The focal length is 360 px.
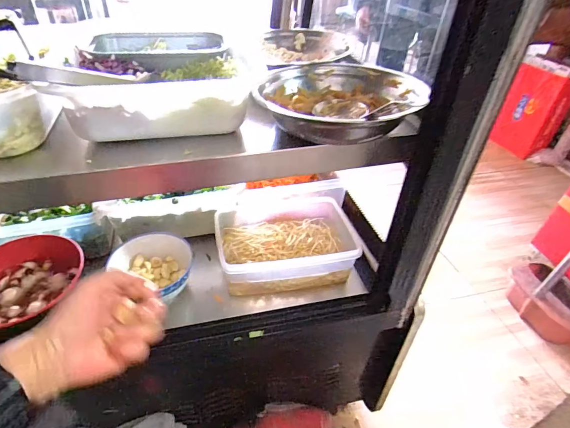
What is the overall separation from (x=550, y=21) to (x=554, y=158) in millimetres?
597

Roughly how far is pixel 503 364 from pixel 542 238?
38.6 centimetres

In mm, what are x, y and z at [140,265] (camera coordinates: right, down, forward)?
(-233, 83, 565)

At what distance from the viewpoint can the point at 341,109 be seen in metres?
0.486

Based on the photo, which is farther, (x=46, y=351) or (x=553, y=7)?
(x=553, y=7)

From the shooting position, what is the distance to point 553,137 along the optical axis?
5.696 ft

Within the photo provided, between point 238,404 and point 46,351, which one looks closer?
point 46,351

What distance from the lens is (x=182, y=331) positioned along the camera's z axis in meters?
0.662

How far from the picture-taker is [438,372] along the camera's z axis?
4.134 ft

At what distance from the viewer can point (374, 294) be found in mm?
611

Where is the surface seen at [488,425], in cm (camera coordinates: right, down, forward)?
(58.3, 61.1, 109.6)

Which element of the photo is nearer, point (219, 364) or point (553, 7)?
point (219, 364)

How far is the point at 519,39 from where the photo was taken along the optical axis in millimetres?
323

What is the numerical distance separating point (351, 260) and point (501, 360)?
775mm

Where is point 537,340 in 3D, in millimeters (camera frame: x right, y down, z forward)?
(664, 336, 1017)

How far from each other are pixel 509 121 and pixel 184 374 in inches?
74.64

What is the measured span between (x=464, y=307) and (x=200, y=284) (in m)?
0.931

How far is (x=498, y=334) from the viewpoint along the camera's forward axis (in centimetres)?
109.1

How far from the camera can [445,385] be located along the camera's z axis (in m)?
1.235

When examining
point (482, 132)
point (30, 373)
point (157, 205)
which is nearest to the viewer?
point (30, 373)

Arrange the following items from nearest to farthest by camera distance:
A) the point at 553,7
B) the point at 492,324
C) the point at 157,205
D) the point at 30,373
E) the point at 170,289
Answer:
the point at 30,373
the point at 170,289
the point at 157,205
the point at 492,324
the point at 553,7

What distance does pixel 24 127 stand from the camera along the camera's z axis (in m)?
0.376

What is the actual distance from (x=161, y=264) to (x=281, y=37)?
431 millimetres
